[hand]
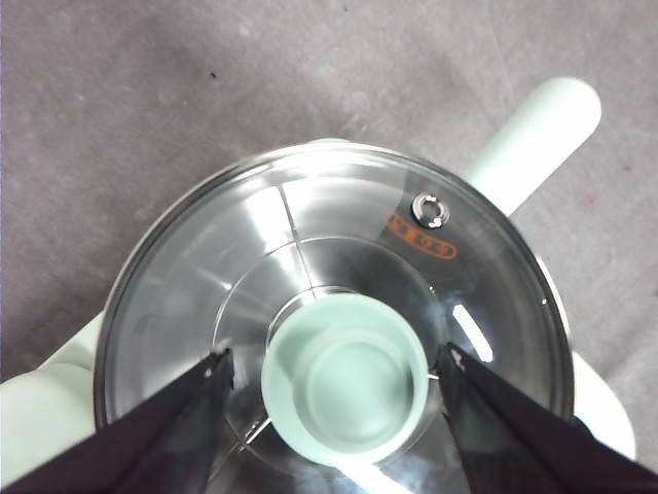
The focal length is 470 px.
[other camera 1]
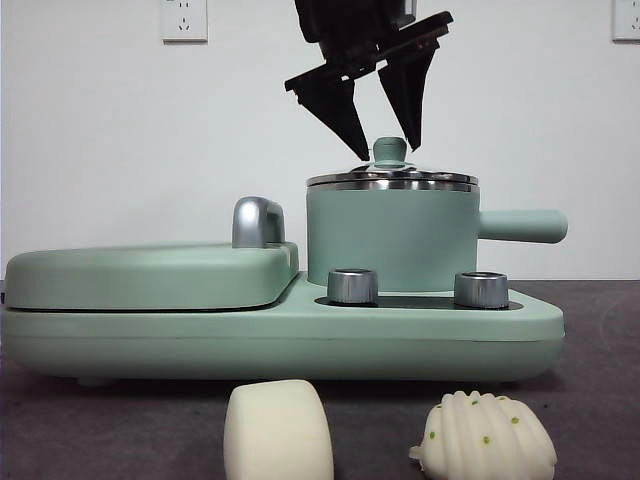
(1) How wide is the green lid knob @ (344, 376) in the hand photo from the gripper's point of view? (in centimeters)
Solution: 4.8
